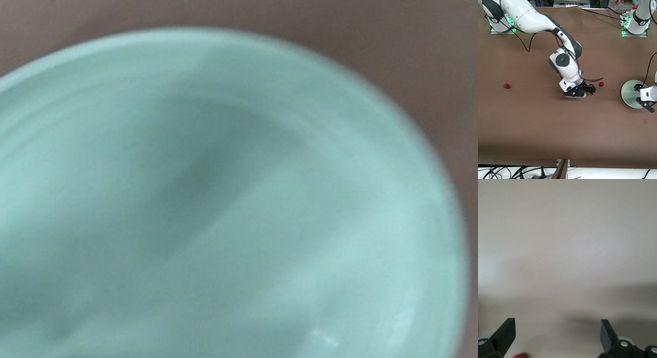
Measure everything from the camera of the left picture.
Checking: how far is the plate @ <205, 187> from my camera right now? About 192 millimeters.
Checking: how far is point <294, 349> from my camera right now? About 218 millimeters.
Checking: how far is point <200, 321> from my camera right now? About 206 millimeters.
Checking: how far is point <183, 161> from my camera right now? About 188 millimeters.
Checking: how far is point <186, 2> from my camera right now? About 177 millimeters.
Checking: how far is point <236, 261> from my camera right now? About 203 millimeters.
